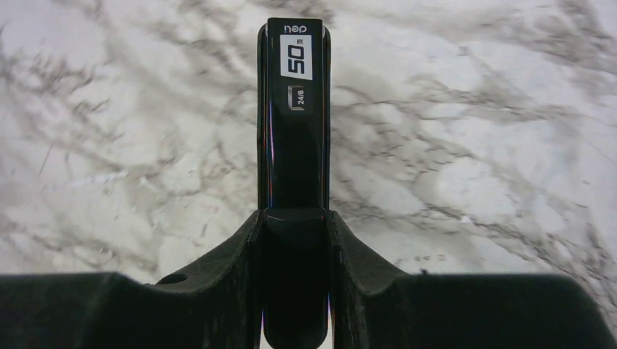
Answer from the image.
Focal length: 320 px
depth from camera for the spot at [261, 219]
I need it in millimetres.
It's 127 millimetres away.
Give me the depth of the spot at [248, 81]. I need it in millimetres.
About 263 millimetres from the camera.
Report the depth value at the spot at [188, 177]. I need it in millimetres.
It's 276 millimetres away.
